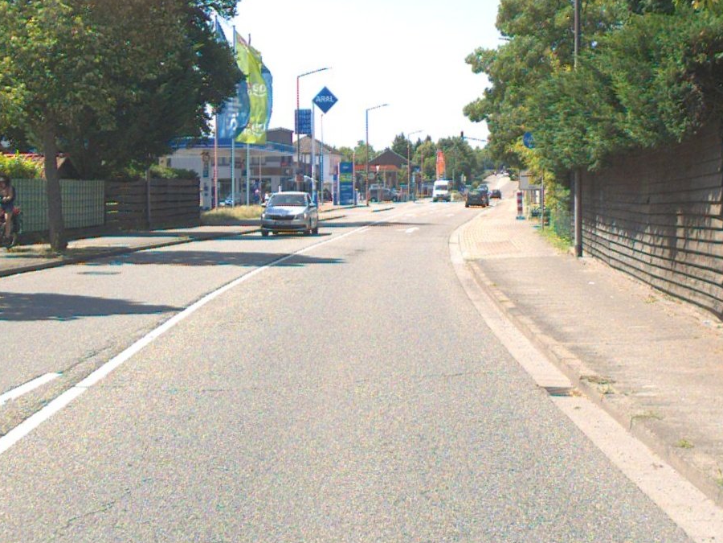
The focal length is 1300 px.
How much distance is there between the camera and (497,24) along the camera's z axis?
52.5m

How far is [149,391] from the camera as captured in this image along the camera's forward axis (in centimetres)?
965

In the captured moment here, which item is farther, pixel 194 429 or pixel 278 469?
pixel 194 429

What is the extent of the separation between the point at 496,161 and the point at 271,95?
95.1 ft

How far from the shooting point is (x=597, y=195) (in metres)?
26.2

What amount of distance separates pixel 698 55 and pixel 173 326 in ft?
20.5

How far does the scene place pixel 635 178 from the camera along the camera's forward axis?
67.1ft

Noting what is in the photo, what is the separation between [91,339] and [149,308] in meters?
3.56

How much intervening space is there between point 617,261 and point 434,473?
54.3ft

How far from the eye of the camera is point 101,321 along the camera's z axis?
1465cm

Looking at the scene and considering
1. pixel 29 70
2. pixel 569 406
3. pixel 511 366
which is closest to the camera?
pixel 569 406

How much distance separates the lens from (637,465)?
732 centimetres

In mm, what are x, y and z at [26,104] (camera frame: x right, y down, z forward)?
(-7104, -3368, 27317)

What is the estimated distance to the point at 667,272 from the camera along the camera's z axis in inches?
687

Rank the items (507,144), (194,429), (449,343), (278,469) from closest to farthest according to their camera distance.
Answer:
(278,469)
(194,429)
(449,343)
(507,144)

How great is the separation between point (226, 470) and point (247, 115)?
61.5 metres

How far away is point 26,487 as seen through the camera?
21.3 feet

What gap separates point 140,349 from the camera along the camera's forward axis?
12.2m

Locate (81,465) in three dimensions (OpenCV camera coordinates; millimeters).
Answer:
(-1508, 991, 7053)

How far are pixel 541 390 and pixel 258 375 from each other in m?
2.30

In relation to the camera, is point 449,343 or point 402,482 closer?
point 402,482

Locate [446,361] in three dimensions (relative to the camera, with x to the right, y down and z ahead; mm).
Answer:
(756, 765, 11699)

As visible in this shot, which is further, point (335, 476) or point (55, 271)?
point (55, 271)
